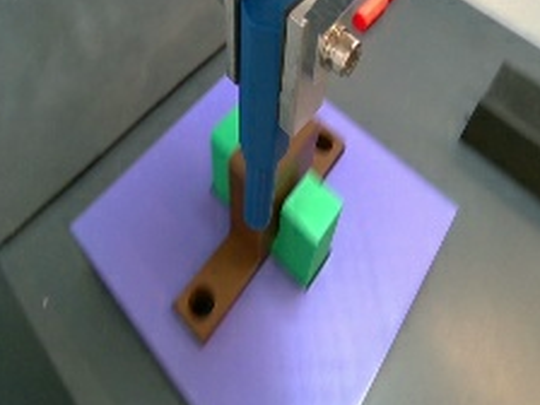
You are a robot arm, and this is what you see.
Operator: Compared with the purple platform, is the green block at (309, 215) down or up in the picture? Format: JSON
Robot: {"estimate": "up"}
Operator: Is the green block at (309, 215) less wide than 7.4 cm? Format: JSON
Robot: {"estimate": true}
